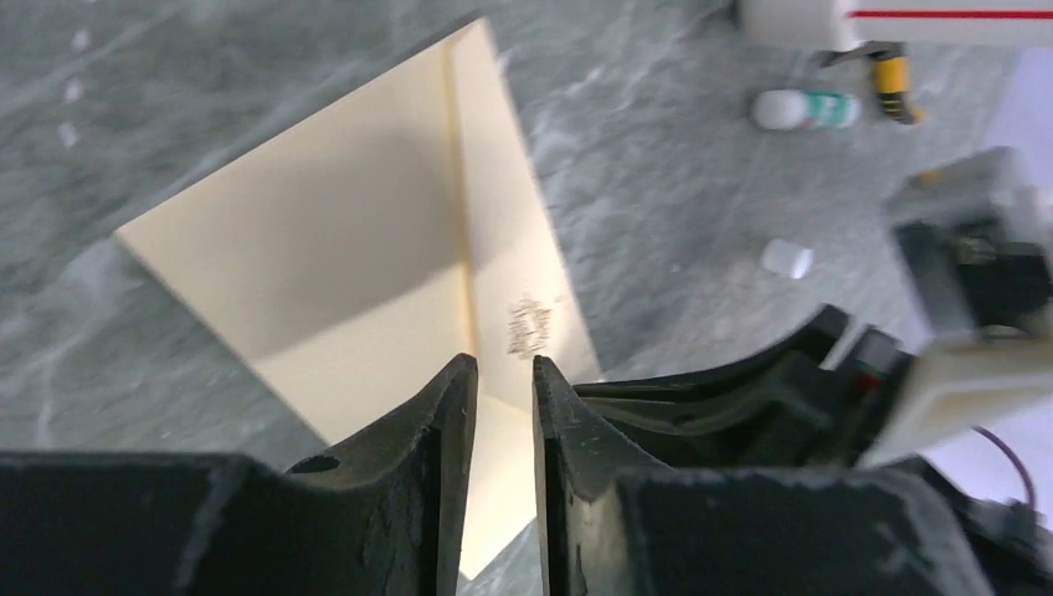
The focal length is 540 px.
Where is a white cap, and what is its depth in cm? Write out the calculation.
Location: (787, 260)
Endpoints: (764, 252), (810, 266)
Span in pixels = √((810 - 764)² + (266 - 252)²) = 48 px
True span ≈ 2.8 cm
Depth = focal length × true span / span in pixels = 540 × 2.8 / 48 = 31.5 cm
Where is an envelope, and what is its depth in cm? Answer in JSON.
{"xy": [357, 253], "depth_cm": 16.1}
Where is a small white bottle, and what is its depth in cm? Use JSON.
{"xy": [787, 108], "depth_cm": 25.2}
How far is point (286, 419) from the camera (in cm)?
16.8
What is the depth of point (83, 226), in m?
0.119
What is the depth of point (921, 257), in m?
0.123
